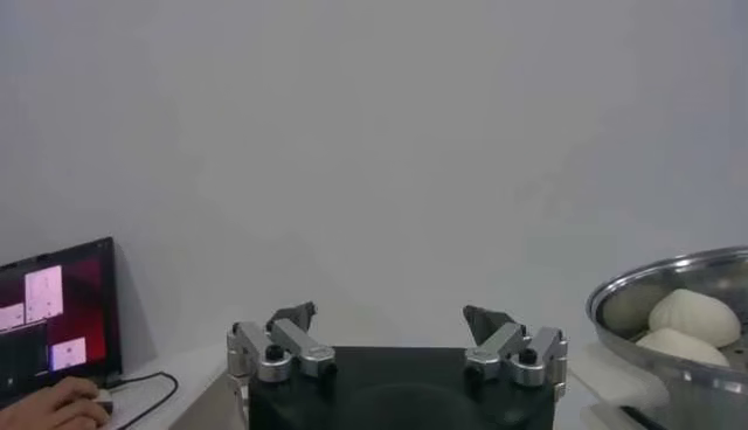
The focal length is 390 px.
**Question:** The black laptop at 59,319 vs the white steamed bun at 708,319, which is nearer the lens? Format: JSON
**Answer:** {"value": "white steamed bun"}

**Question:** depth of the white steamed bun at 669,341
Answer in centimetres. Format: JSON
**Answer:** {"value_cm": 35.1}

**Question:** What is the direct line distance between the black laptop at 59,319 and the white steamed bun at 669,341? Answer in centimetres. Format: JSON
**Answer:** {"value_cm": 92.4}

